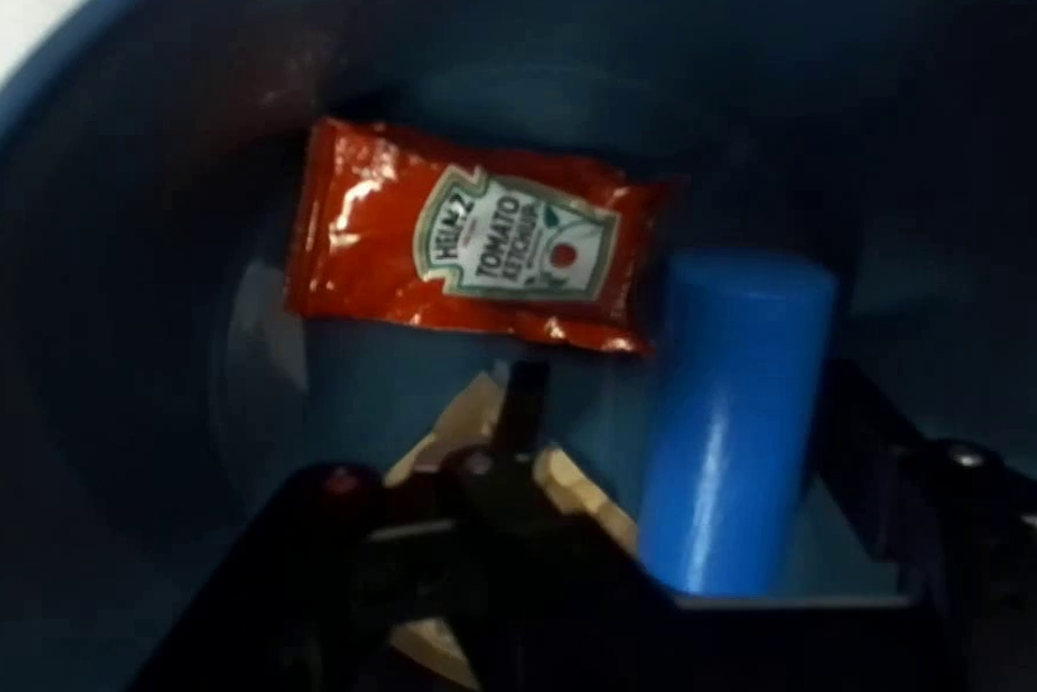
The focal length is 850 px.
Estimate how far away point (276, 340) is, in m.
0.152
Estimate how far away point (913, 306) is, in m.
0.156
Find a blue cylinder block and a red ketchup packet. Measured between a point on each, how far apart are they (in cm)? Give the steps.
Blue cylinder block: pixel (729, 421), depth ≈ 14.9 cm
Red ketchup packet: pixel (479, 235), depth ≈ 14.3 cm
Offset across the image ≈ 5.4 cm
Depth offset = 14.9 − 14.3 = 0.6 cm
Distance = √(offset across the image² + depth offset²) = √(5.4² + 0.6²) = 5.4 cm
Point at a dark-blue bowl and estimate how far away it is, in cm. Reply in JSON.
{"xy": [31, 95], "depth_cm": 7.5}
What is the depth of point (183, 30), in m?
0.084
